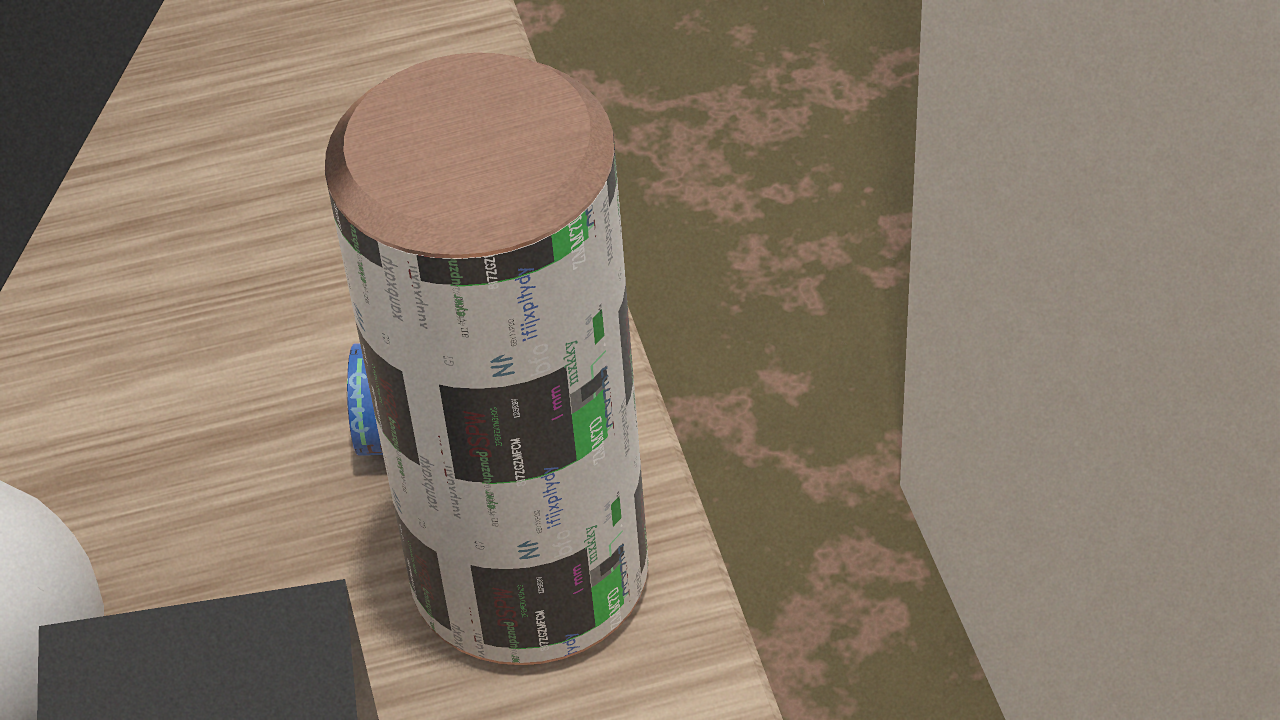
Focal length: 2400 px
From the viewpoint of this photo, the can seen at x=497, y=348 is 43.9 centimetres away.
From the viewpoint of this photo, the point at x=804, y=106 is 190.1 centimetres away.
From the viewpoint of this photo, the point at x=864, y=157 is 185.8 centimetres away.
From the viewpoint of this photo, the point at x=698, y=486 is 165.0 centimetres away.
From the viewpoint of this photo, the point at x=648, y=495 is 54.8 centimetres away.
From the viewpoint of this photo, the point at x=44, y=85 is 65.4 centimetres away.
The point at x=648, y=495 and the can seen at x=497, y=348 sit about 11.8 centimetres from each other.
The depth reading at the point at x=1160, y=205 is 104.6 centimetres.
